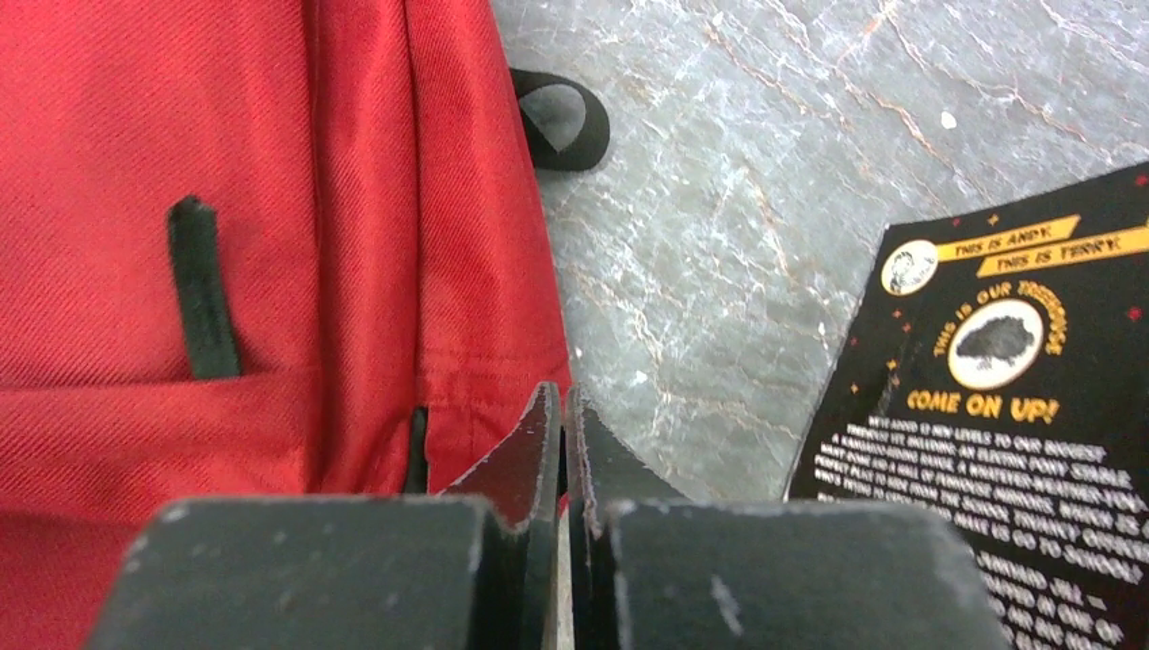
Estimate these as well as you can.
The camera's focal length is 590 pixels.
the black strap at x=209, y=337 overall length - 4 cm.
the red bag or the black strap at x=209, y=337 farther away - The red bag.
